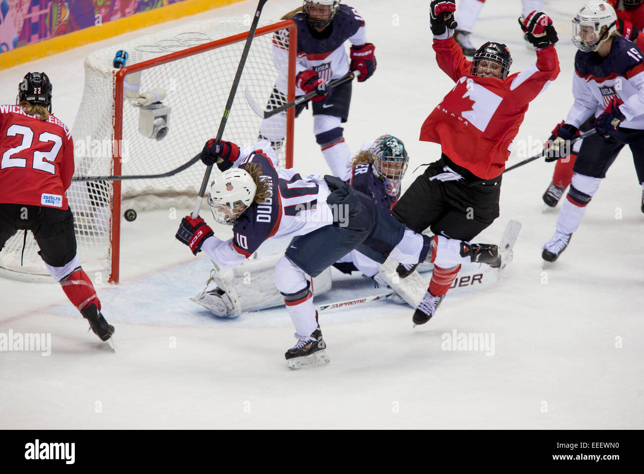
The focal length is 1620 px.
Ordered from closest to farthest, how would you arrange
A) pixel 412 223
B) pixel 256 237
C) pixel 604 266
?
1. pixel 256 237
2. pixel 412 223
3. pixel 604 266

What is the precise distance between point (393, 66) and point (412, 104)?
1.66 metres

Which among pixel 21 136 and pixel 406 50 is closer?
pixel 21 136

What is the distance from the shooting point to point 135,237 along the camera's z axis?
8.95 m

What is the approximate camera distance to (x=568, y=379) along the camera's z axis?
628 centimetres

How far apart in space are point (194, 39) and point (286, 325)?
5.91 ft

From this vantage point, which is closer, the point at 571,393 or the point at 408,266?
the point at 571,393

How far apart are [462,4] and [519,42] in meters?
2.26

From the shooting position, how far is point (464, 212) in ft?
22.6

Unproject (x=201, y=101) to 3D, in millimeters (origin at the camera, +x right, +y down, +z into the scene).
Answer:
(-680, -765, 9187)

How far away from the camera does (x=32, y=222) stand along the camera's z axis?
610cm

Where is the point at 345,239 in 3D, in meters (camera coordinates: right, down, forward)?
(0.09, 0.01, 6.34)

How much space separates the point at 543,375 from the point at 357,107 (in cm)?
670

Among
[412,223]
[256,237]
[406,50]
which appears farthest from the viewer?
[406,50]

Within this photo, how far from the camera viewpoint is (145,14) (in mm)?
14297

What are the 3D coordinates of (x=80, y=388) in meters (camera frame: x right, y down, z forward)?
(-0.87, 0.55, 5.88)

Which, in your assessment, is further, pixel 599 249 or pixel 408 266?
pixel 599 249

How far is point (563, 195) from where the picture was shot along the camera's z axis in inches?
409

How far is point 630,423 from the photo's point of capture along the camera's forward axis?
555 centimetres

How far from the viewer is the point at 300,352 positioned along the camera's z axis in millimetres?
6375

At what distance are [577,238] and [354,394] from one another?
3689 millimetres

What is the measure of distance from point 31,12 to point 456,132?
6.25 metres

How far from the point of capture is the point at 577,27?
746cm
